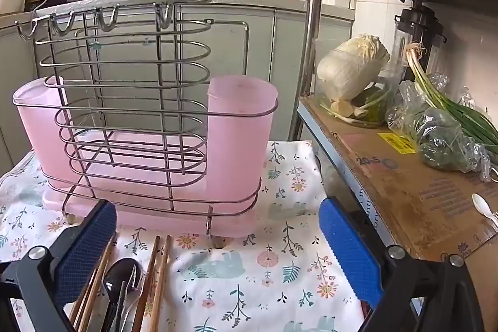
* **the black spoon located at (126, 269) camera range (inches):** 8.5
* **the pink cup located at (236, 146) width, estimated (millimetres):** 52
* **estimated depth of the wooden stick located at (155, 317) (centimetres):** 17.0
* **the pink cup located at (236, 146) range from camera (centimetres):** 20.9
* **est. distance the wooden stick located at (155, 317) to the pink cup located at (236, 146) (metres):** 0.172
